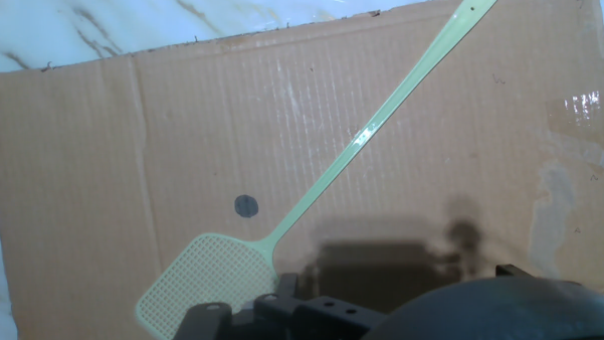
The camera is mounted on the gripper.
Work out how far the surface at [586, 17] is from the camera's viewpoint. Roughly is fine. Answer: 41 centimetres
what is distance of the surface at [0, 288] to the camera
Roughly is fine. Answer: 43 centimetres
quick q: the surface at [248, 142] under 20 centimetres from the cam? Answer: No
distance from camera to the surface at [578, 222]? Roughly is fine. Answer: 42 centimetres
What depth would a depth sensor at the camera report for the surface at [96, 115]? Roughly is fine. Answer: 42 centimetres
